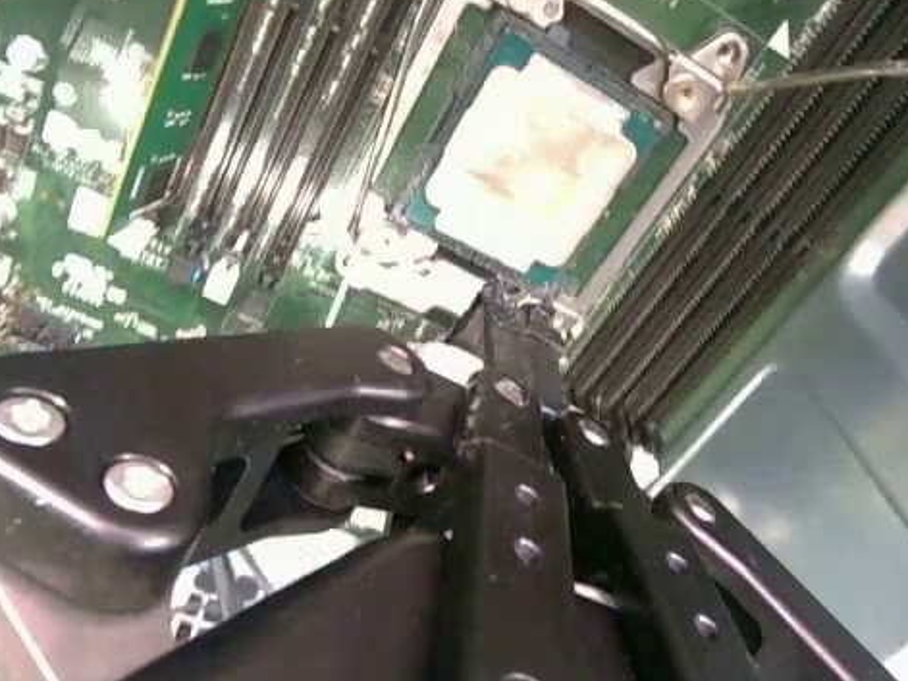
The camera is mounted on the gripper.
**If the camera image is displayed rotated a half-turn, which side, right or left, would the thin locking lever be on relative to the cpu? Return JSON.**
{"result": "left"}

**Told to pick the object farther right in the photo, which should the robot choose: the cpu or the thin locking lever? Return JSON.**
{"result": "the thin locking lever"}

